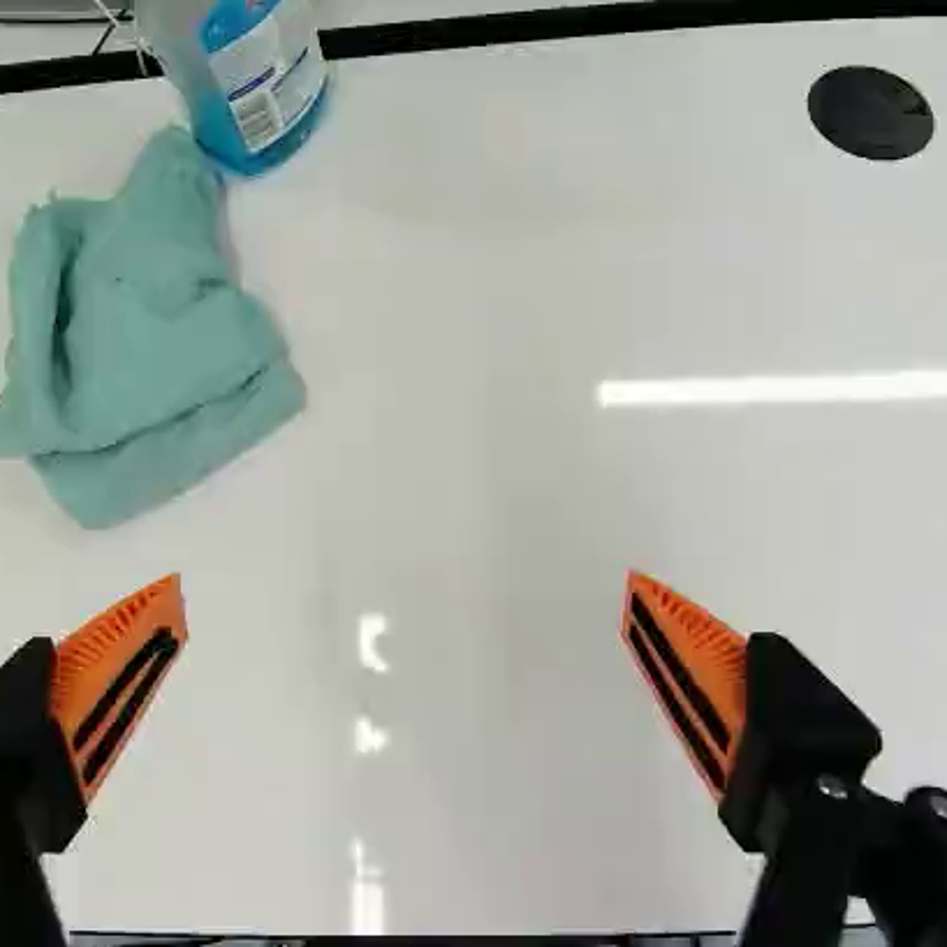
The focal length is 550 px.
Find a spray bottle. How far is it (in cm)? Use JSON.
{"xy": [241, 33], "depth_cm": 33.4}
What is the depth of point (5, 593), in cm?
34.3
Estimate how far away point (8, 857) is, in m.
0.092
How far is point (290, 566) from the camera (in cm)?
33.6
